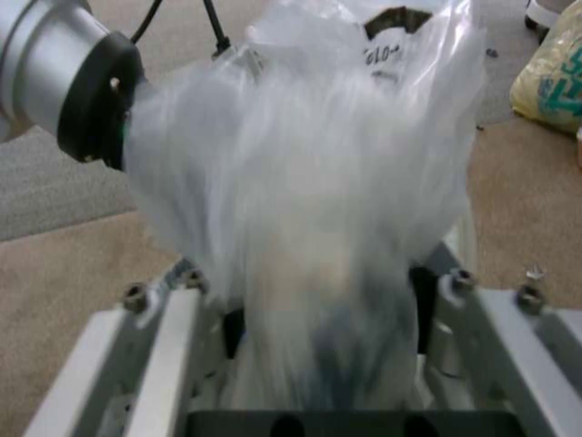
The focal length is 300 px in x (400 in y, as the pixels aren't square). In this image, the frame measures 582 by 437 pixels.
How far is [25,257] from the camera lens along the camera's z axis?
2.143 ft

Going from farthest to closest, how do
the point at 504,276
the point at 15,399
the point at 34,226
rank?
the point at 34,226 > the point at 504,276 > the point at 15,399

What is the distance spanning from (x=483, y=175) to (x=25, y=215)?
1.18 m

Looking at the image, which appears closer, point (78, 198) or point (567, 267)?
point (567, 267)

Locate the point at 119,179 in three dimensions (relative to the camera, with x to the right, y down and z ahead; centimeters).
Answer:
(-47.4, -8.0, 79.7)

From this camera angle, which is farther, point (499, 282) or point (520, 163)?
point (520, 163)

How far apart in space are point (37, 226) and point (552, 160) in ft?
4.38

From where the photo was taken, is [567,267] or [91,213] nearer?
[567,267]

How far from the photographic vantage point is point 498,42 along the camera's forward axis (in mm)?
1286

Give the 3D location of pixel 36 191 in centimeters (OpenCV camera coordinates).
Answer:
(-69.1, -5.5, 78.1)

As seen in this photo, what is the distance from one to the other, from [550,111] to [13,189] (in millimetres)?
1517

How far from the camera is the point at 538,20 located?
1.25 meters

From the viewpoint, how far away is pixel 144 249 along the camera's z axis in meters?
0.65

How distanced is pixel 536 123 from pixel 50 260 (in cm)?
134.0

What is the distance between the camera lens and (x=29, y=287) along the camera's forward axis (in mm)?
607

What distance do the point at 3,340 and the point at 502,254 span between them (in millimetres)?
983

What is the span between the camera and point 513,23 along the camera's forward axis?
1402 mm

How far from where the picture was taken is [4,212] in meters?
0.73

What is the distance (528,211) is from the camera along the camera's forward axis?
2.214 feet

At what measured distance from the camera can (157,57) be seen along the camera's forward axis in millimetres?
1281

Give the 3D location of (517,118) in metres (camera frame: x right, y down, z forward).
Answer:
(0.708, -0.235, 0.911)

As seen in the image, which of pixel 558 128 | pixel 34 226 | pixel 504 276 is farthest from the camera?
pixel 558 128

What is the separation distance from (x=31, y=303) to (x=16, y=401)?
16.3cm
